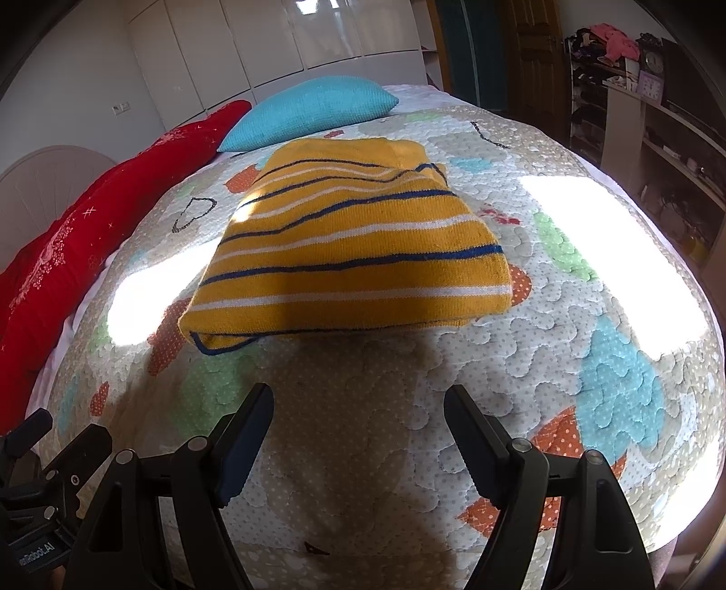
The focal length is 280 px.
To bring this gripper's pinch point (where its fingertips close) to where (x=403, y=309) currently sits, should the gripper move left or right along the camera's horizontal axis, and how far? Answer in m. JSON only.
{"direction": "right", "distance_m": 0.021}

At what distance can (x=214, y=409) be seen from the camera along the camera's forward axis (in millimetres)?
164

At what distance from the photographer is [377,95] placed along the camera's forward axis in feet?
1.537

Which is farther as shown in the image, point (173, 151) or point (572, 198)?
point (173, 151)

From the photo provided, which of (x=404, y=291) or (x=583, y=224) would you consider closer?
(x=404, y=291)

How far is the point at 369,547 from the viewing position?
0.339 ft

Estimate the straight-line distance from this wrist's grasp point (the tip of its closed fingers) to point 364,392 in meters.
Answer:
0.026

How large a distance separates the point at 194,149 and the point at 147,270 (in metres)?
0.594

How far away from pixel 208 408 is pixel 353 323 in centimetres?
12.0

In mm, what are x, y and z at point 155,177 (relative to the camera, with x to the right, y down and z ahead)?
(-556, -372, 547)

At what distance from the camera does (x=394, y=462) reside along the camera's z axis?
127 millimetres

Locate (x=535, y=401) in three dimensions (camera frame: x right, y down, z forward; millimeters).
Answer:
(96, 48, 123)

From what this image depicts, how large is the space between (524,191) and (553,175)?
0.075 meters

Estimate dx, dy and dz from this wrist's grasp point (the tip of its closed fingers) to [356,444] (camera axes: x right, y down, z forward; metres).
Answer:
(-0.002, 0.033, 0.007)

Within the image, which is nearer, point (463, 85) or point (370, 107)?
point (370, 107)

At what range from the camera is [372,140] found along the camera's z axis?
0.251 metres

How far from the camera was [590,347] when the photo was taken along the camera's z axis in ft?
0.420

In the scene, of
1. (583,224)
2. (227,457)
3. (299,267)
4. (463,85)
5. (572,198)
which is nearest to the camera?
(227,457)

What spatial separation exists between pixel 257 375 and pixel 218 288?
6.3 centimetres

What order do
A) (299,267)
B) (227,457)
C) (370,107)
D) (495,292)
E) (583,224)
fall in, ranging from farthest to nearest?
(370,107) → (583,224) → (299,267) → (495,292) → (227,457)

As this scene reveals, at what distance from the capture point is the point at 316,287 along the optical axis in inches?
5.76

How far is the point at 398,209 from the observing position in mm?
152

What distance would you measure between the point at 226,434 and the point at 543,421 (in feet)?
0.480

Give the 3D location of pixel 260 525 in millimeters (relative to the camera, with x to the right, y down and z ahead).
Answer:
(-55, 119, 115)

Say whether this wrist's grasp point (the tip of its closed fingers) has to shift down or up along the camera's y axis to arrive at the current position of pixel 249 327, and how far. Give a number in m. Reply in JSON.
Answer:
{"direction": "up", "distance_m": 0.028}

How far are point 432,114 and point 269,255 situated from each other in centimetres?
50.1

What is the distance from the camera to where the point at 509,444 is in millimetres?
71
